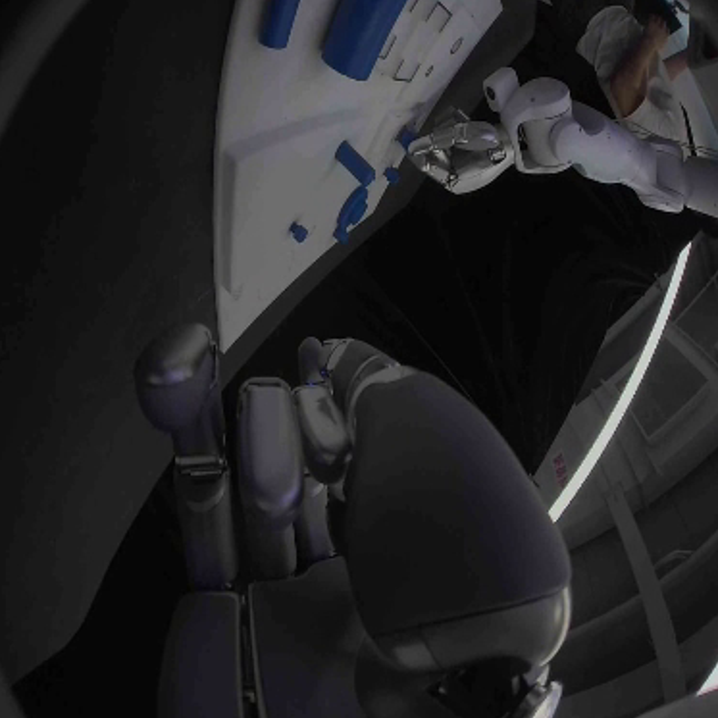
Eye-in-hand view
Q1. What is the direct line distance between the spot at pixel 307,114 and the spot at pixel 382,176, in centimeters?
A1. roughly 27.9 cm

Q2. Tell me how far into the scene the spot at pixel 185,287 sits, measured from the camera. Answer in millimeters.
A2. It's roughly 177 mm from the lens.

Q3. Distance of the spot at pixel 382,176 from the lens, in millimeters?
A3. Depth: 403 mm.

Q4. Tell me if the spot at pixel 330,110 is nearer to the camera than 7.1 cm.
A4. no

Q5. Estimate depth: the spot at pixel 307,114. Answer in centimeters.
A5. Estimated at 15.6 cm.

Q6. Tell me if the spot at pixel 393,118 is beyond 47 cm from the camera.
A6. no

